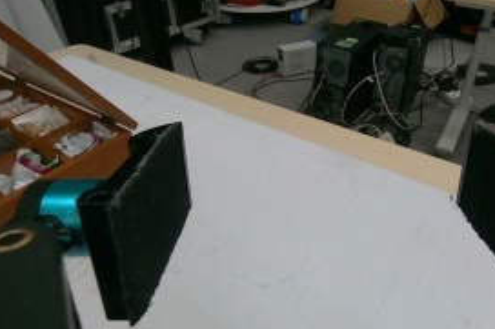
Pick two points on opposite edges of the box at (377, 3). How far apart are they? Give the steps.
Real size ≈ 66.5 cm
Endpoints: (338, 2), (443, 6)
Size in pixels = √((443 − 338)² + (6 − 2)²) = 105 px
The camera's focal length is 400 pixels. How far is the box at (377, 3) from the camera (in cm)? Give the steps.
Depth = focal length × real size ÷ size in pixels = 400 × 66.5 ÷ 105 = 253.3 cm
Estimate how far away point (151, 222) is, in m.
0.087
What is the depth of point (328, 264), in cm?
34.0
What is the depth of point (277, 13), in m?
3.058
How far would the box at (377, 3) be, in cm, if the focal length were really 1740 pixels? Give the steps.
Depth = focal length × real size ÷ size in pixels = 1740 × 66.5 ÷ 105 = 1102.0 cm
